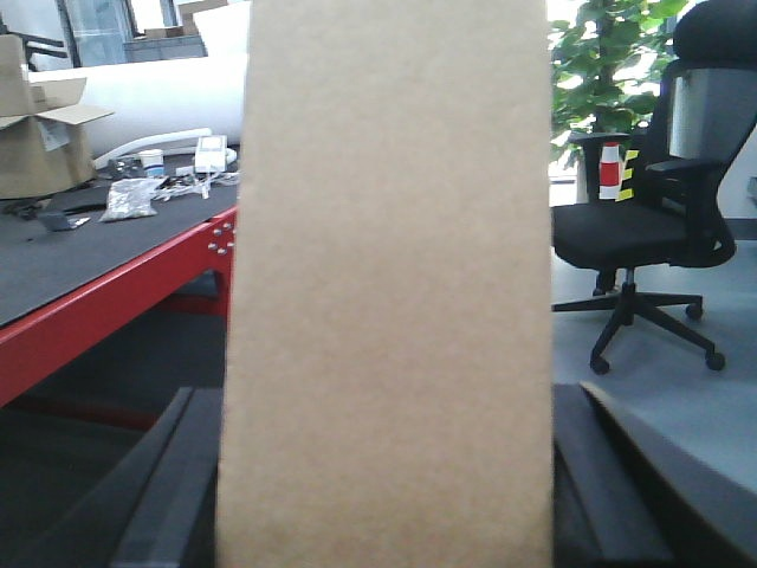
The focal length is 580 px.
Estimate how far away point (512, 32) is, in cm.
8.4
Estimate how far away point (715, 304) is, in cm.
214.9
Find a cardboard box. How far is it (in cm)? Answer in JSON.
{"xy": [392, 295], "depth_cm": 8.3}
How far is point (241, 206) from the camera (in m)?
0.083
